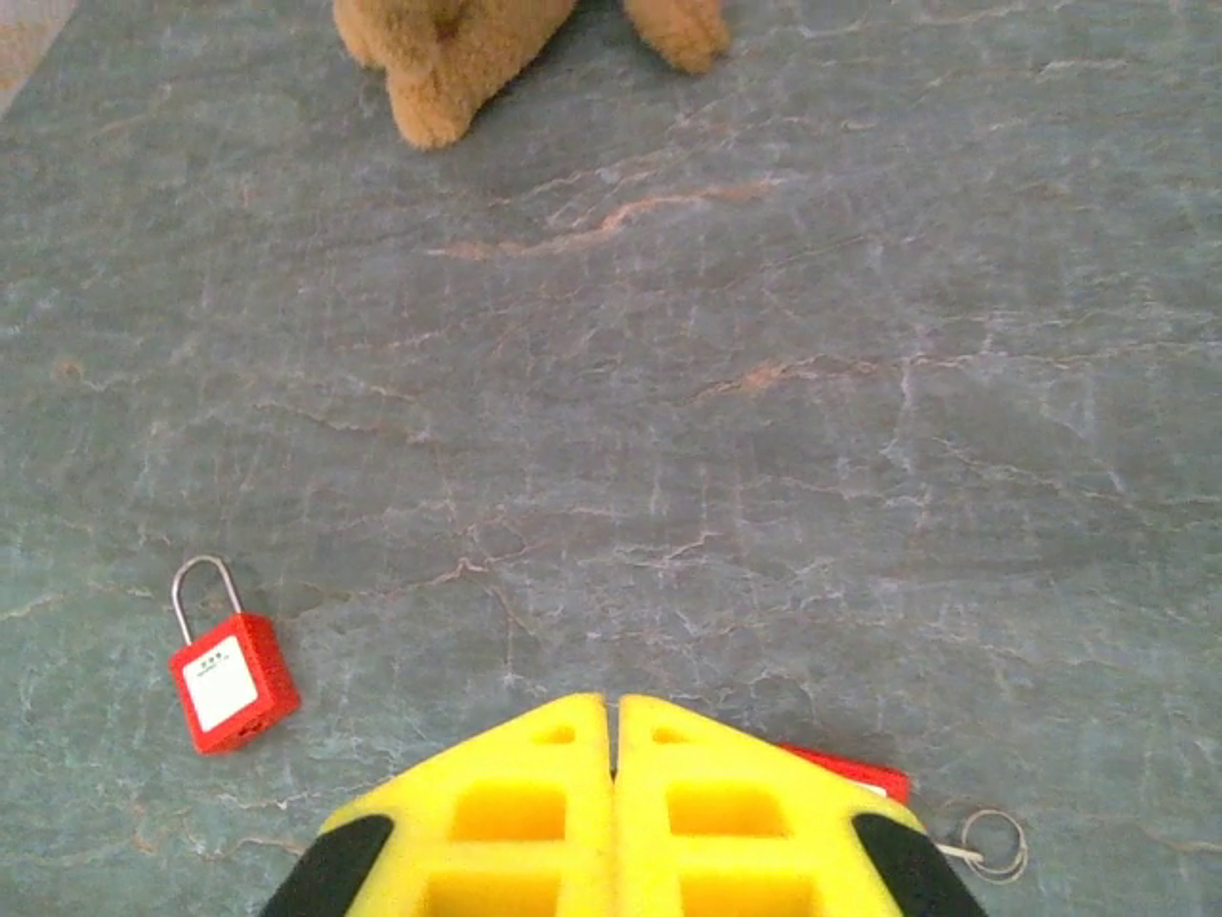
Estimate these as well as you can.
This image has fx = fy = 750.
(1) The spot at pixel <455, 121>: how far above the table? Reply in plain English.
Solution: Its height is 1.6 cm.
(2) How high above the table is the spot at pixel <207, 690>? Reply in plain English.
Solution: It's 2.0 cm up.
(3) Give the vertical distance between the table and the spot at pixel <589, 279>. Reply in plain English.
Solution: It's 0.0 cm up.
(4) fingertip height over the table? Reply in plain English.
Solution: I'd estimate 20.6 cm.
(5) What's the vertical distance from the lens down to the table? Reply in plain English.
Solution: It's 30.4 cm up.
